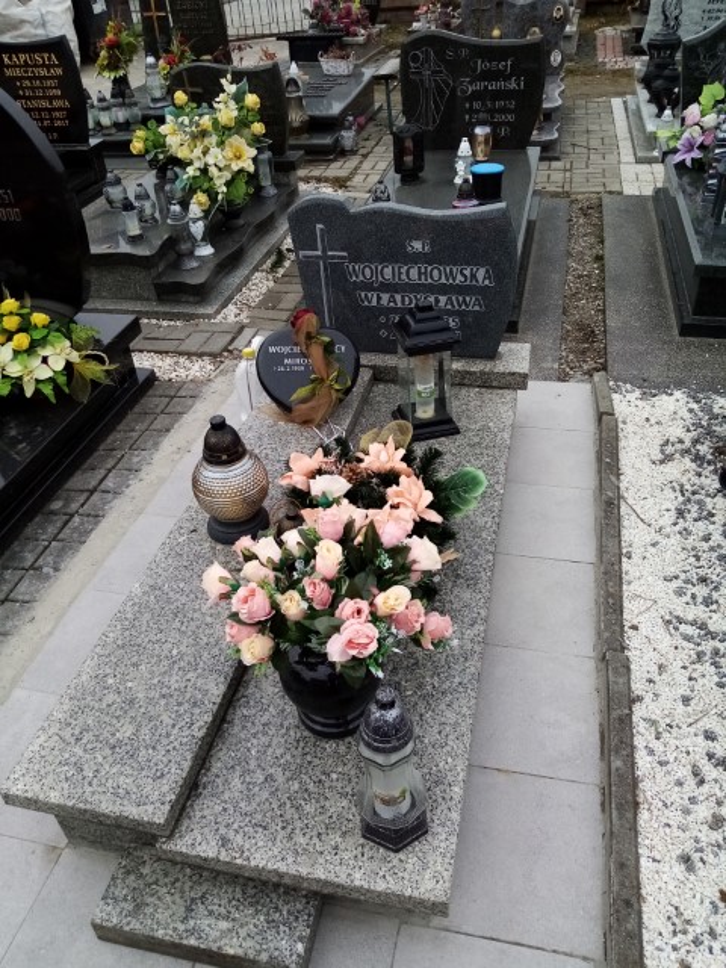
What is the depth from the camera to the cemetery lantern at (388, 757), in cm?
107.2
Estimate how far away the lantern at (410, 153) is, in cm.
351.1
